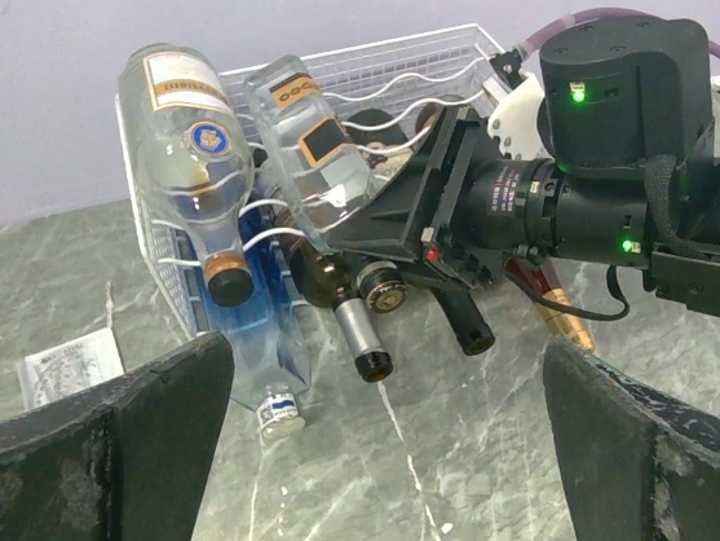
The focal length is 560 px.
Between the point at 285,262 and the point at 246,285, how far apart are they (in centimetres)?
14.2

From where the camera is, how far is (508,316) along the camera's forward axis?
531mm

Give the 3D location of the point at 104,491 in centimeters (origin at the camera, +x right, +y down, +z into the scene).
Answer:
(-3.9, 3.4, 8.8)

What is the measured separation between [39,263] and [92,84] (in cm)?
19.0

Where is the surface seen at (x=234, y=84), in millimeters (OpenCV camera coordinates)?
(-119, -178, 551)

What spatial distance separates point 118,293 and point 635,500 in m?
0.56

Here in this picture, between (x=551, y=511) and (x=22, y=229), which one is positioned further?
(x=22, y=229)

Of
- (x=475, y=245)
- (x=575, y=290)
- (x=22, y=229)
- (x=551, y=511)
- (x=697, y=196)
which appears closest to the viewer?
(x=697, y=196)

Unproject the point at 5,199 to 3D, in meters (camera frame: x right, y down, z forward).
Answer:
(-0.375, -0.075, 0.625)

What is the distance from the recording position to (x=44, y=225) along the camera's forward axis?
637 mm

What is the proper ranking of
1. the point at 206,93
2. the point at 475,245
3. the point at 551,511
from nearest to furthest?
the point at 475,245 < the point at 551,511 < the point at 206,93

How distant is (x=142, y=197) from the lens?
0.44m

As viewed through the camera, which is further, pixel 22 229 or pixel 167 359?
pixel 22 229

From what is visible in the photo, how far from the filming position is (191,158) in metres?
0.41

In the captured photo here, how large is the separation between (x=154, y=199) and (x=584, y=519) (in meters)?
0.39

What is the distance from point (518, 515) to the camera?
1.359ft

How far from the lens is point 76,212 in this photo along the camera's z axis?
25.46 inches

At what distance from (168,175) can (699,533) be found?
0.41 meters

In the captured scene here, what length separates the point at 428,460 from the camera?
17.57 inches

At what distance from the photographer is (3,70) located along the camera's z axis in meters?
0.54

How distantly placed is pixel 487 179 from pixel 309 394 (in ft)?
0.85

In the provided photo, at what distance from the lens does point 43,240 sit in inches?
24.48

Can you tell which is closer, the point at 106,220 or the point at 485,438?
the point at 485,438
